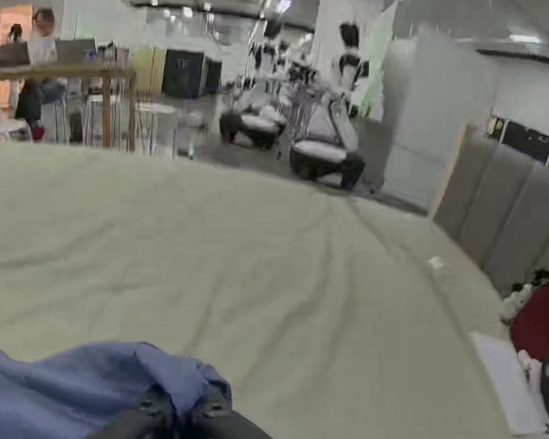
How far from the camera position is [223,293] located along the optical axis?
400mm

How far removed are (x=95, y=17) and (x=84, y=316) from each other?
8328 millimetres

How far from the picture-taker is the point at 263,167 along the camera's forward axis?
294.3 cm

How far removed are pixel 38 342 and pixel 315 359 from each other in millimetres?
313

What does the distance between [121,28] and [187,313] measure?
8.68 m

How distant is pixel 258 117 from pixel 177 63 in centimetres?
476.1

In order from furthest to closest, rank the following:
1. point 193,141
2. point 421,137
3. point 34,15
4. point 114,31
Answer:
point 114,31 > point 193,141 > point 421,137 > point 34,15

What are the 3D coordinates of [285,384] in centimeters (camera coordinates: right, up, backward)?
(2.0, -17.2, -29.5)

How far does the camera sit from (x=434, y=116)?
2.72 meters

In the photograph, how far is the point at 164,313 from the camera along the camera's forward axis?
332 mm

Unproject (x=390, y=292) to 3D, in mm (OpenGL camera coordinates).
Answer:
(215, -123, -527)

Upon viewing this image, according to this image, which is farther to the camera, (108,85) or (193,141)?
(193,141)

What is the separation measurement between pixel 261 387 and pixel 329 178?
8.749 feet

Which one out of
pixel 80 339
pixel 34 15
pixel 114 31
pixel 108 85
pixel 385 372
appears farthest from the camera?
pixel 114 31

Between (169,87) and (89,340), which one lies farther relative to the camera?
(169,87)

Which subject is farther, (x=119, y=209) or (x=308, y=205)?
(x=308, y=205)

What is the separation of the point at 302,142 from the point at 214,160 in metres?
0.85

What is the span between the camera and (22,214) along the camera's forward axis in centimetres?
41.3

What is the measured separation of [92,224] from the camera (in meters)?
0.45

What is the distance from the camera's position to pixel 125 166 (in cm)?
74.5

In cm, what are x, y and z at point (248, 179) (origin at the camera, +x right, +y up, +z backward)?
(-7.2, 11.5, -87.7)

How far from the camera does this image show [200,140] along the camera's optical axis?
342.1cm

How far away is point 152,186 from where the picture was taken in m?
0.66
